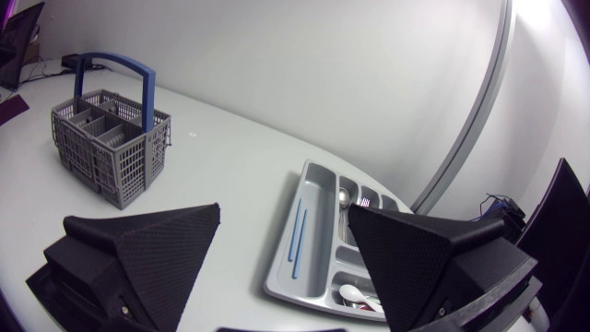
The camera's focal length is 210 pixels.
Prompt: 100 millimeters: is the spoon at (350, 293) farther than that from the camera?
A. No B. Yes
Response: B.

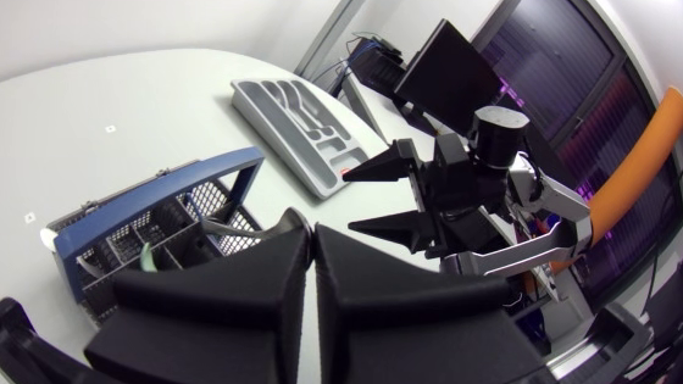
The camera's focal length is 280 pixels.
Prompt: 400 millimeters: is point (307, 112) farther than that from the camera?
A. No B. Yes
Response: B.

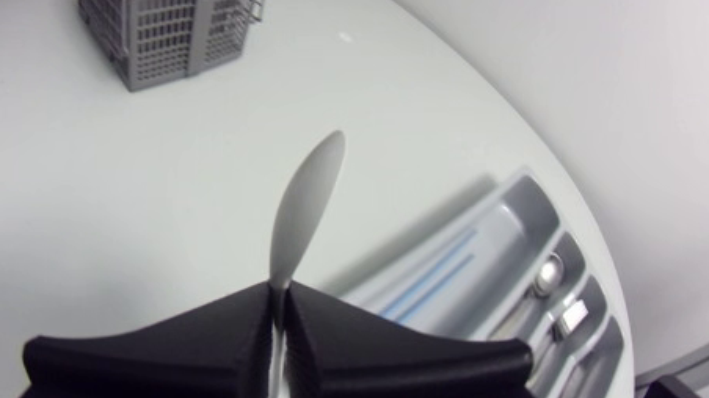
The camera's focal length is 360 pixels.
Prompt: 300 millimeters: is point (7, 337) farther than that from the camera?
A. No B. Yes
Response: A.

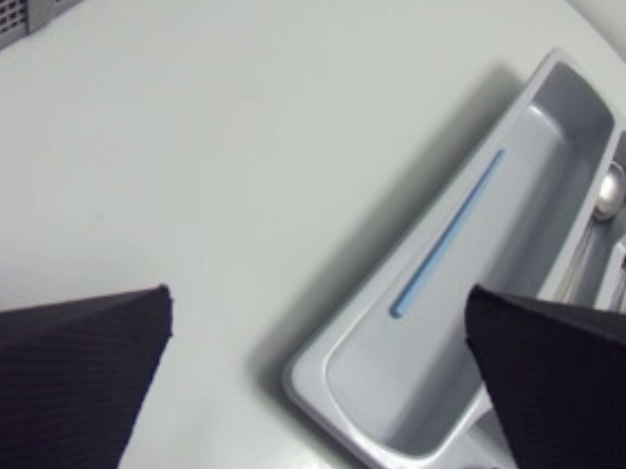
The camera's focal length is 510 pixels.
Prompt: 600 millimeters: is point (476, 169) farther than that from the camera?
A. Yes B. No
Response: B.

